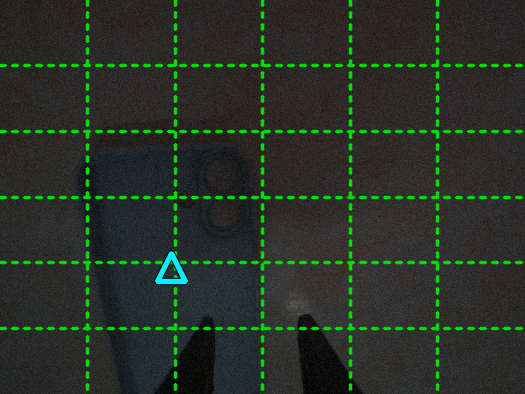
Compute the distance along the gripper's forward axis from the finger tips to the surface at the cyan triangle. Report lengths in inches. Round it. 1 in.
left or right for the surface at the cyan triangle Left.
